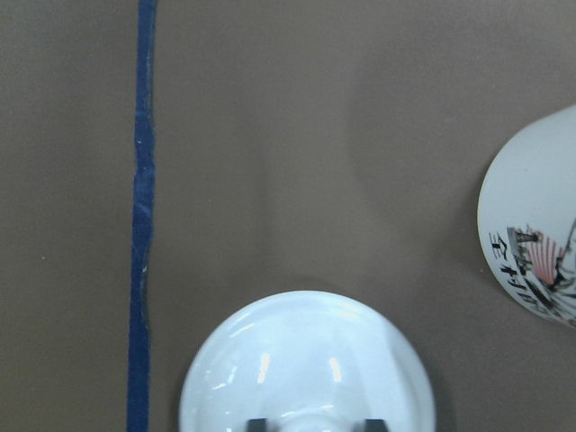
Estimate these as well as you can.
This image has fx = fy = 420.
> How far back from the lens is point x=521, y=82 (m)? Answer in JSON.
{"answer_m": 0.196}
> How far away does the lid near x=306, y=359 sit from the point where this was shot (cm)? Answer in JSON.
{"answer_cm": 17.9}
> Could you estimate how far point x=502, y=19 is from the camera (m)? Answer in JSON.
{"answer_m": 0.196}
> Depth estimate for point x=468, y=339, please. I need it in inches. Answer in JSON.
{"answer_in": 7.6}
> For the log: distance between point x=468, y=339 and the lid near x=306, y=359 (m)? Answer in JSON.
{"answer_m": 0.076}
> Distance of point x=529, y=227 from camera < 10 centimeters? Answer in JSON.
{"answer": false}
